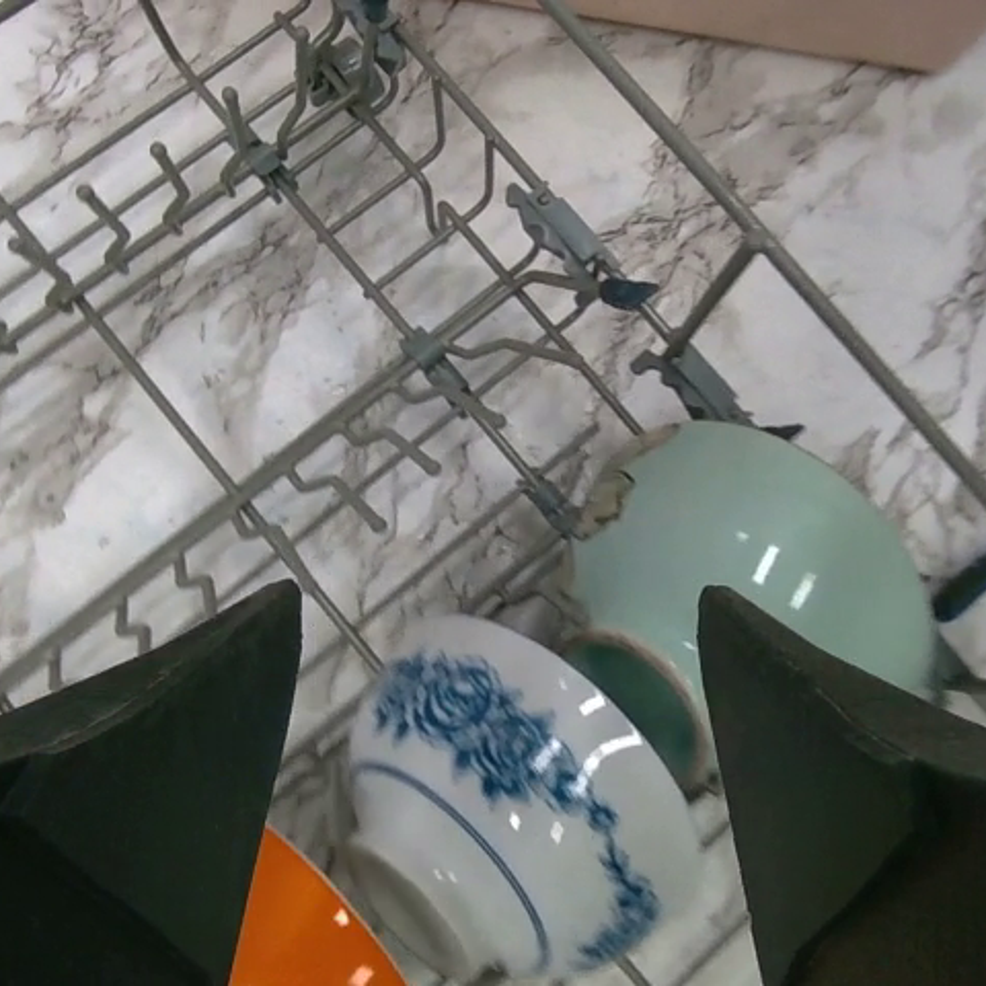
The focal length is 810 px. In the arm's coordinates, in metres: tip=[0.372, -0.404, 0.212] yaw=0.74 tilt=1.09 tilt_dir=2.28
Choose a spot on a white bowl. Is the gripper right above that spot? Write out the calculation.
White bowl: at (524, 841)
Spot straight below the gripper: (495, 627)
Error right in the picture ~ 0.007 m
Error up in the picture ~ -0.053 m
Picture right, in the arm's axes = (cos(yaw), sin(yaw)) = (cos(0.74), sin(0.74)) = (0.738, 0.674)
Picture up, in the arm's axes = (-sin(yaw), cos(yaw)) = (-0.674, 0.738)
Move = error right * picture right + error up * picture up = 0.007 * (0.738, 0.674) + (-0.053) * (-0.674, 0.738) = (0.041, -0.034) m
New position = tip + move = (0.372, -0.404) + (0.041, -0.034) = (0.413, -0.438) m
Length of the move = sqrt(0.041**2 + (-0.034)**2) = 0.053 m
Lined up (within 0.02 m)? 0.053 >= 0.02, so no
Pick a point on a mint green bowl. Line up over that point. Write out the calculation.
Mint green bowl: at (703, 504)
Spot straight below the gripper: (495, 627)
Error right in the picture ~ 0.054 m
Error up in the picture ~ 0.031 m
Picture right, in the arm's axes = (cos(yaw), sin(yaw)) = (cos(0.74), sin(0.74)) = (0.738, 0.674)
Picture up, in the arm's axes = (-sin(yaw), cos(yaw)) = (-0.674, 0.738)
Move = error right * picture right + error up * picture up = 0.054 * (0.738, 0.674) + 0.031 * (-0.674, 0.738) = (0.019, 0.059) m
New position = tip + move = (0.372, -0.404) + (0.019, 0.059) = (0.391, -0.345) m
Length of the move = sqrt(0.019**2 + 0.059**2) = 0.062 m
Lined up before moving (within 0.02 m)? 0.062 >= 0.02, so no
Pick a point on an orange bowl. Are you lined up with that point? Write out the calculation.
Orange bowl: at (302, 935)
Spot straight below the gripper: (495, 627)
Error right in the picture ~ -0.048 m
Error up in the picture ~ -0.076 m
Picture right, in the arm's axes = (cos(yaw), sin(yaw)) = (cos(0.74), sin(0.74)) = (0.738, 0.674)
Picture up, in the arm's axes = (-sin(yaw), cos(yaw)) = (-0.674, 0.738)
Move = error right * picture right + error up * picture up = -0.048 * (0.738, 0.674) + (-0.076) * (-0.674, 0.738) = (0.016, -0.088) m
New position = tip + move = (0.372, -0.404) + (0.016, -0.088) = (0.388, -0.492) m
Length of the move = sqrt(0.016**2 + (-0.088)**2) = 0.089 m
Lined up (within 0.02 m)? 0.089 >= 0.02, so no
